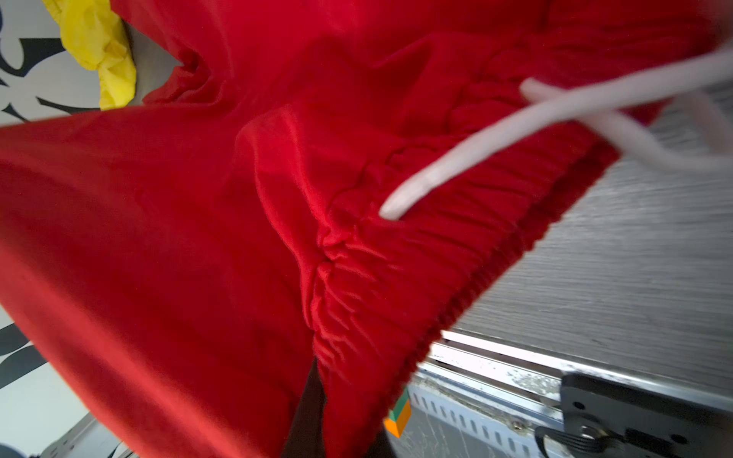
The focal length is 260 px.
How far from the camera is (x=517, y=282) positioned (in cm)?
17.0

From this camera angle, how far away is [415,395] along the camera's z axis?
31.4 centimetres

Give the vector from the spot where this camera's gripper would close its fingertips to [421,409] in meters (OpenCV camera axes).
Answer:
(0.088, 0.159, 0.226)

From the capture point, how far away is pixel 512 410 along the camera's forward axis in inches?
8.73

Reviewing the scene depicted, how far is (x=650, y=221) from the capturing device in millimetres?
117

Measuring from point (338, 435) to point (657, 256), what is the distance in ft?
0.53

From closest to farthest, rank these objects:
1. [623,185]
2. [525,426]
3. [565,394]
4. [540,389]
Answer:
[623,185] → [565,394] → [540,389] → [525,426]

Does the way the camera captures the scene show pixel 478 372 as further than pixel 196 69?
No

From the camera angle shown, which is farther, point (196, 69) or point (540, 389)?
point (196, 69)

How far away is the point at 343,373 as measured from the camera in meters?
0.08

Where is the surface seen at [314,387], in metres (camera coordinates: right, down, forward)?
(-0.011, 0.043, 0.075)

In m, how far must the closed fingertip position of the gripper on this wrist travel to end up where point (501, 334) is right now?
0.15

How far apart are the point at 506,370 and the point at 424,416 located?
0.544 ft

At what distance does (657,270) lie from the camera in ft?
0.40

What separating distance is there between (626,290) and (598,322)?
26 millimetres

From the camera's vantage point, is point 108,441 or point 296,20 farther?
point 108,441

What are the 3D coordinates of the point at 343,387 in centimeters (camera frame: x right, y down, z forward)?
(-0.2, 4.2, 7.4)

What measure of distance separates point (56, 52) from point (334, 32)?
0.80 meters

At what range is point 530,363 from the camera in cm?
19.0

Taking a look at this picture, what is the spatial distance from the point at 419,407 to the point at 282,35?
15.28 inches

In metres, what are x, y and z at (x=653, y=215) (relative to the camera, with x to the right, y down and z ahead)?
(0.135, -0.006, 0.115)

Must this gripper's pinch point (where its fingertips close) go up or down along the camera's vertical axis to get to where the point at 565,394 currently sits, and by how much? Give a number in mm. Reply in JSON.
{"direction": "down", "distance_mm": 53}

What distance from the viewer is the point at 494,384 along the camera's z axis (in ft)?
0.73

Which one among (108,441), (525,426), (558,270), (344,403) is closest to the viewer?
(344,403)

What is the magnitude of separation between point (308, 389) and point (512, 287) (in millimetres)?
157

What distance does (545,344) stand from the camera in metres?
0.18

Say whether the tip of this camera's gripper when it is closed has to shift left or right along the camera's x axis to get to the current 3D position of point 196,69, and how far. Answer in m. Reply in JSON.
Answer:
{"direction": "left", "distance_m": 0.166}
